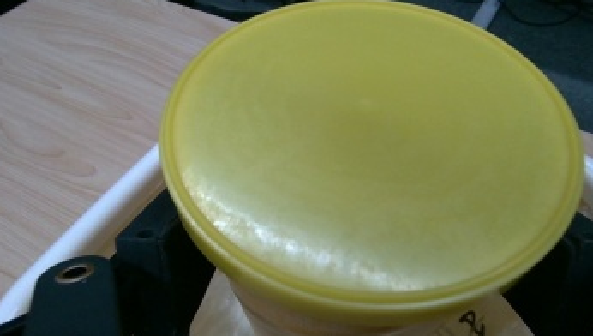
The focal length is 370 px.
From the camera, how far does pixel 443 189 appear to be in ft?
0.211

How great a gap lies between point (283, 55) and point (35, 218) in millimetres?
307

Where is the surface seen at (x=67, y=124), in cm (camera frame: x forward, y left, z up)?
(36.6, 21.8, 4.1)

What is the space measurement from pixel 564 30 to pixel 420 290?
5.894 feet

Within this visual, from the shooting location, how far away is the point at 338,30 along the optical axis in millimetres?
91

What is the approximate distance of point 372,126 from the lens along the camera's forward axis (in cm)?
7.3

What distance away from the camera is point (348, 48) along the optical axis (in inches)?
3.43

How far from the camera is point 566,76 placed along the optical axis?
1.264 meters

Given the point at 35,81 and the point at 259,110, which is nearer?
the point at 259,110

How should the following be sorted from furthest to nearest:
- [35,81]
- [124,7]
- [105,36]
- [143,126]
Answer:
1. [124,7]
2. [105,36]
3. [35,81]
4. [143,126]

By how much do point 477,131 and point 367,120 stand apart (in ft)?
0.071

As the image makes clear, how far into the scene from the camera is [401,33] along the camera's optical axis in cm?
9.0

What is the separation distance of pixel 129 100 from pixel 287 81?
34.7cm

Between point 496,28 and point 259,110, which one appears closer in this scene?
point 259,110

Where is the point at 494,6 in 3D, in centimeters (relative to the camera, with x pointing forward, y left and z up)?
(144.6, -78.3, 64.0)

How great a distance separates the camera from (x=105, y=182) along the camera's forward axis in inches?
12.68

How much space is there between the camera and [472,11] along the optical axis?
151.8cm

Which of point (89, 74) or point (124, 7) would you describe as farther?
point (124, 7)

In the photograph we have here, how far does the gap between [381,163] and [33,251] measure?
313 millimetres

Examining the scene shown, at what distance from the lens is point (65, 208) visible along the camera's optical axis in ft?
1.012

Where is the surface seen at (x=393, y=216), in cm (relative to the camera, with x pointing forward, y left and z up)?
(6.1, -1.6, -0.8)

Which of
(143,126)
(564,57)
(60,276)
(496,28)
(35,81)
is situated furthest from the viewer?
(496,28)

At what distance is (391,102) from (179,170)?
0.144ft
